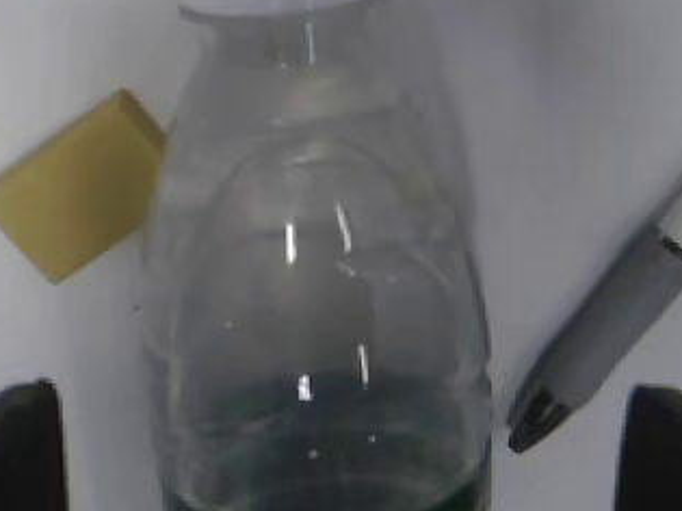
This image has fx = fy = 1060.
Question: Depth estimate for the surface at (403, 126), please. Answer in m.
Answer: About 0.197 m.

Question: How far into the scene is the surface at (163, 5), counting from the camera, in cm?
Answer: It's 18.5 cm away.

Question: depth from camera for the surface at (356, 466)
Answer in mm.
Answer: 164 mm.

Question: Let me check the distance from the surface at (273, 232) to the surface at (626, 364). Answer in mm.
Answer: Around 91 mm.

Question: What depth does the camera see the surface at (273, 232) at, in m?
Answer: Approximately 0.172 m.

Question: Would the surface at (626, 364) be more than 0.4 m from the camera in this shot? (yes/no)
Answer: no

